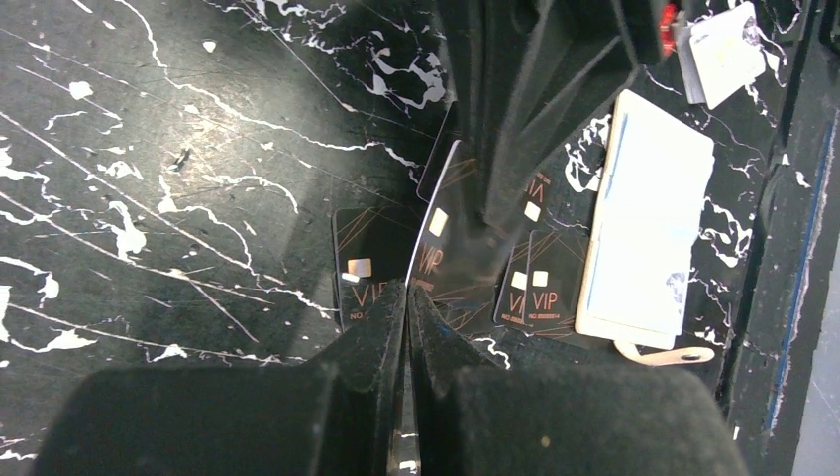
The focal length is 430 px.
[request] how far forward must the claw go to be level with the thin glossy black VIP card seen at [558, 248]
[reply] Approximately 3.2 inches.
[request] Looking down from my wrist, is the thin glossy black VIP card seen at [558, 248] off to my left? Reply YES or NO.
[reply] NO.
